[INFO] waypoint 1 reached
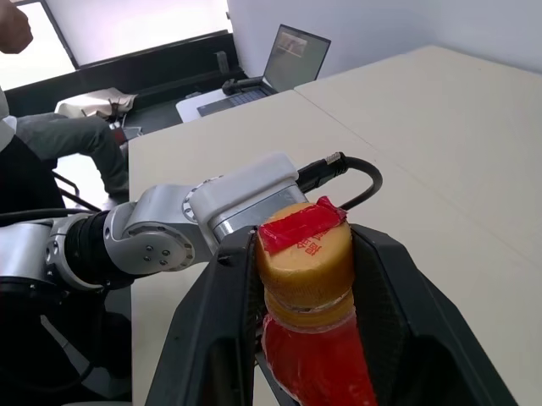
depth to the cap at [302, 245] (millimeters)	89
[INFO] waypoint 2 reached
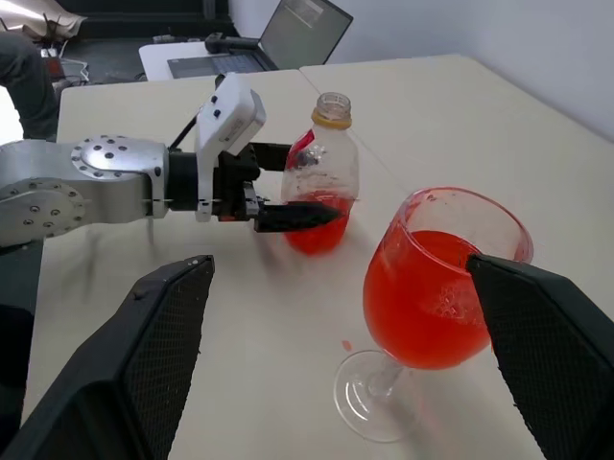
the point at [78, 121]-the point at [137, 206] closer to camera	point at [137, 206]
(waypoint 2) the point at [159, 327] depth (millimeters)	69
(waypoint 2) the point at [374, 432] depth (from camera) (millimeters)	261
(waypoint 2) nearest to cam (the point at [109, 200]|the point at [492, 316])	point at [492, 316]
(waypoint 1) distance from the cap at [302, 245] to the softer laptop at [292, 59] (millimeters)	1056
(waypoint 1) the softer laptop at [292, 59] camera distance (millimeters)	1035
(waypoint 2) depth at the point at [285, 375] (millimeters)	283
